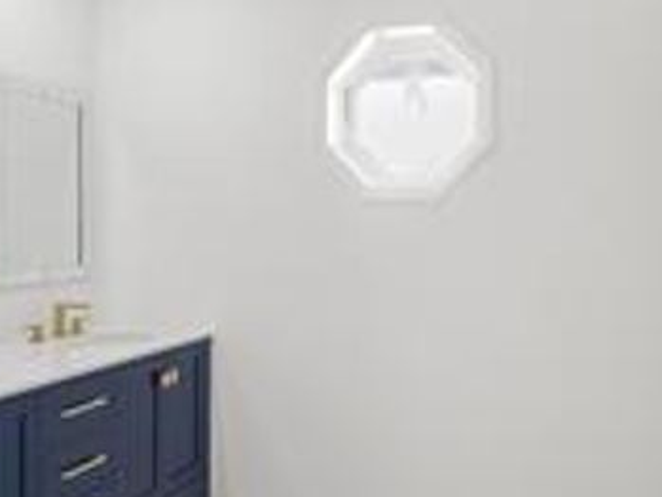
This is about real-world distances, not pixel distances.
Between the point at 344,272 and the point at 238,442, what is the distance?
0.82 meters

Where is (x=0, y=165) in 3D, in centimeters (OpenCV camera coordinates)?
(-120, -30, 288)

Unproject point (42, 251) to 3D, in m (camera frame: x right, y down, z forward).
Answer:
(-1.12, 0.01, 3.07)

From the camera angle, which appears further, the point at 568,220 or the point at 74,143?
the point at 74,143

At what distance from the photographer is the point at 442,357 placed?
9.20ft

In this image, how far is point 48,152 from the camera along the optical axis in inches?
122

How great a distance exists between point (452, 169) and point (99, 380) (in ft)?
4.53

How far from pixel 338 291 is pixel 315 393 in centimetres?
40

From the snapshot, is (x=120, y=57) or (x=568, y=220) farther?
(x=120, y=57)

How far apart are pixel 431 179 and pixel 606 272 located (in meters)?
0.68

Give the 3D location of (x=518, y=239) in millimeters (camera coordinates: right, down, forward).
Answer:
(651, -29, 2699)

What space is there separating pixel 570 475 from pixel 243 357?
1.28 metres

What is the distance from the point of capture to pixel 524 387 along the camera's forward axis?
270 cm

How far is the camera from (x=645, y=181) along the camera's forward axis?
2.53 m

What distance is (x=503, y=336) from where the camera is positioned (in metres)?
2.72

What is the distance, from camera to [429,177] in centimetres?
283

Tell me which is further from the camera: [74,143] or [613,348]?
[74,143]

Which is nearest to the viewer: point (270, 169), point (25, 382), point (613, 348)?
point (25, 382)

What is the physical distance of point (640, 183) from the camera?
254 centimetres

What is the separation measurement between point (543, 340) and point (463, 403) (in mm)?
365

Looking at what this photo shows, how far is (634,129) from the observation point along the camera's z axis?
2540mm

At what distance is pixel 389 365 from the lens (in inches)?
113

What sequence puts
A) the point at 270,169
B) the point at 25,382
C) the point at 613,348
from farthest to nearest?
the point at 270,169 > the point at 613,348 > the point at 25,382
